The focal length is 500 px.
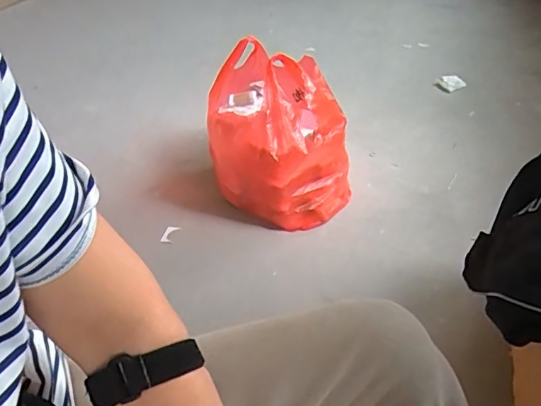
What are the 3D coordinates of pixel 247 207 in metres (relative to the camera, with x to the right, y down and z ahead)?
(-0.062, 0.013, 1.328)

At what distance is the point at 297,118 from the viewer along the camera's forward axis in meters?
1.252

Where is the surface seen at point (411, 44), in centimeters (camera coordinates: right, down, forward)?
(58.7, -65.9, 205.8)

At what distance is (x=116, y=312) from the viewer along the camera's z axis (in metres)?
0.313

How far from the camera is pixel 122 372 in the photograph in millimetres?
307

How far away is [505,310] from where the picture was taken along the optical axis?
2.295 ft

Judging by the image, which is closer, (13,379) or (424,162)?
(13,379)

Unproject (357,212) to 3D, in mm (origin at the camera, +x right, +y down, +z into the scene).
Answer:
(241, 25, 1370)

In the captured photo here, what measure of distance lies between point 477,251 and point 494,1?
5.314ft

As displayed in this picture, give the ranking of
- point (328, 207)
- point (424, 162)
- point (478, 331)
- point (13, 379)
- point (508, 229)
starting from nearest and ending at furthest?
point (13, 379) → point (508, 229) → point (478, 331) → point (328, 207) → point (424, 162)

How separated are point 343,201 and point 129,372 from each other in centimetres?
107.8

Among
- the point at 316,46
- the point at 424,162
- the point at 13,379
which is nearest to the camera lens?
the point at 13,379

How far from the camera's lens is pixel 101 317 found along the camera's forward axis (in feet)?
1.020

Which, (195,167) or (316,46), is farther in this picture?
(316,46)

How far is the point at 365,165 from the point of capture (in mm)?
1486

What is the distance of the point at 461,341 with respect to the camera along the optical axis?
101.7 centimetres

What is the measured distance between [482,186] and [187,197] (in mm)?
913

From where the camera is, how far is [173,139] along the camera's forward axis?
1779mm

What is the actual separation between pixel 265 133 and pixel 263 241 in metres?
0.276

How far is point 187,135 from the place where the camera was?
1743 mm

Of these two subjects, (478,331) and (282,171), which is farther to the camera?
(282,171)

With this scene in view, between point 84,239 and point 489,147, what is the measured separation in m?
1.453

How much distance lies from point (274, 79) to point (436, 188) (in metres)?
0.541
